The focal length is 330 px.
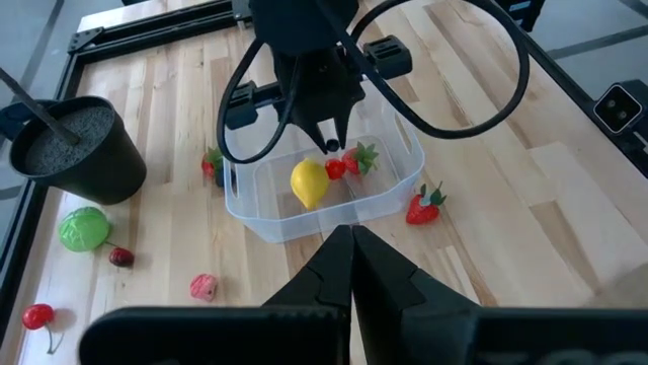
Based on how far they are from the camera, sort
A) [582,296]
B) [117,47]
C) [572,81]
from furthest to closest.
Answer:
1. [117,47]
2. [572,81]
3. [582,296]

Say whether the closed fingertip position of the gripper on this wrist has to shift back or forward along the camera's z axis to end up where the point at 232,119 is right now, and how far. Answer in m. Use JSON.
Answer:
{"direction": "forward", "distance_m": 0.181}

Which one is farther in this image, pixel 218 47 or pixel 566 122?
pixel 218 47

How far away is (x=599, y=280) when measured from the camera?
0.990ft

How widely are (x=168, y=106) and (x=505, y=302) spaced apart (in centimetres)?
51.9

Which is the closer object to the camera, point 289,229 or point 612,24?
point 289,229

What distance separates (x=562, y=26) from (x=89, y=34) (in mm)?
2164

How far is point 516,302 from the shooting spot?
301mm

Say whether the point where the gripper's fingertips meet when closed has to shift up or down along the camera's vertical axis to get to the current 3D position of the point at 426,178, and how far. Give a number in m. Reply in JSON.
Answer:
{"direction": "up", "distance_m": 0.027}

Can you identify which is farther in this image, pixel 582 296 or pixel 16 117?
pixel 16 117

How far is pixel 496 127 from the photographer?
0.409 meters

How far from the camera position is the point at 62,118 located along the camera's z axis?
1.301ft

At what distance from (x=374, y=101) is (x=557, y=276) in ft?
0.971

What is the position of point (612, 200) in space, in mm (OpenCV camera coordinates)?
(300, 15, 340)

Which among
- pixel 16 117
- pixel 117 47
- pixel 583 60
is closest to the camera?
pixel 16 117

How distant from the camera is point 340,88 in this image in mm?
292

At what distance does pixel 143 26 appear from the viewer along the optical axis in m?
0.626

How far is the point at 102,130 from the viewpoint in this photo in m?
0.377

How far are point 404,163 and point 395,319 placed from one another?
0.351 metres

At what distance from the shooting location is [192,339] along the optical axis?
3.5 cm

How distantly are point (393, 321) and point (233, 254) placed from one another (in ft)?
1.070

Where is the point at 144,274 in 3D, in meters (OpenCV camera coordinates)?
(-0.204, 0.099, 0.365)

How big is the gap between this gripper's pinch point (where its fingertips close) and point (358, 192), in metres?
0.278

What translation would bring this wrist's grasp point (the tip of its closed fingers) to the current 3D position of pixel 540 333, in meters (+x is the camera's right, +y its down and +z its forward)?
(0.013, -0.003, -0.074)

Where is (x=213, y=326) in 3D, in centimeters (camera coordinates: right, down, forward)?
(-1.2, 1.5, 3.5)

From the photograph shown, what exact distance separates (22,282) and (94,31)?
487mm

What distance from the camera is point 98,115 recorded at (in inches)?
15.35
